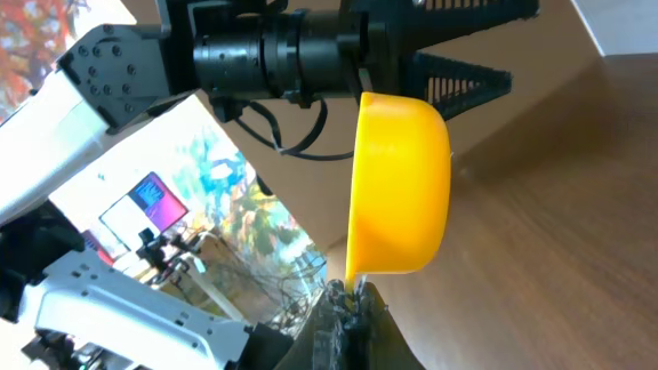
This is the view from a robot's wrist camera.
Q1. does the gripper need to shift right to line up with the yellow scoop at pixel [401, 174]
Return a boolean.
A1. True

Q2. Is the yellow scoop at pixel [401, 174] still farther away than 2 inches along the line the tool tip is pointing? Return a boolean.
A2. False

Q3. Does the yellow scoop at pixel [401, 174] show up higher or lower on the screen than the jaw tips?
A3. Higher

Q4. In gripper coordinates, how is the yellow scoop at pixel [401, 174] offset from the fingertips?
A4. 0.5 inches to the right, 1.0 inches up and 0.9 inches forward

